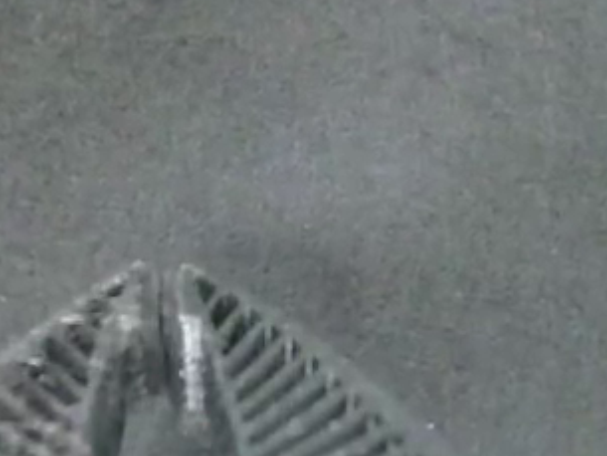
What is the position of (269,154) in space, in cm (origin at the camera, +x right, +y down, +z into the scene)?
(-0.6, -1.3, 16.0)

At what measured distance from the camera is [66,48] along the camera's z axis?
0.501 feet

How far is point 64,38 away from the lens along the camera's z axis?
153mm

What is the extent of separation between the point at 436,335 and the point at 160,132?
61 millimetres

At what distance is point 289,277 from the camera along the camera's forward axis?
6.25 inches

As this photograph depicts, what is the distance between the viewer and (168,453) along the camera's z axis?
14.8 centimetres

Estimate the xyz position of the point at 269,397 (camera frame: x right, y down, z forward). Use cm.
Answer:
(-0.4, 1.9, 10.2)

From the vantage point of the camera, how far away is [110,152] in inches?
6.02

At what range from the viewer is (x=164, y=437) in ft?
0.485

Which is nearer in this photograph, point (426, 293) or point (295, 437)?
point (295, 437)

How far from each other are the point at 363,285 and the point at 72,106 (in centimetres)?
6.0

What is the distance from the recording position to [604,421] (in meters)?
0.172

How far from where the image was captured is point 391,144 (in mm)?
167

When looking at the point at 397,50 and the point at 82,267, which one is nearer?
the point at 82,267

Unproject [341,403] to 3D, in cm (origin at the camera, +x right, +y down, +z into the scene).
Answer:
(0.4, 1.9, 10.1)

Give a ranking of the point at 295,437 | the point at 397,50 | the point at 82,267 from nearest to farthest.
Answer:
the point at 295,437, the point at 82,267, the point at 397,50

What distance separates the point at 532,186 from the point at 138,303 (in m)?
0.086

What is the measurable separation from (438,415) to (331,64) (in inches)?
2.57

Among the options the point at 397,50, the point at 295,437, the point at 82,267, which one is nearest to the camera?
the point at 295,437

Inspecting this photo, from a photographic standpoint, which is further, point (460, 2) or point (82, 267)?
point (460, 2)

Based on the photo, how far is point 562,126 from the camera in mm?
177

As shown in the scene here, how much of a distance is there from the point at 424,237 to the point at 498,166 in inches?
0.81
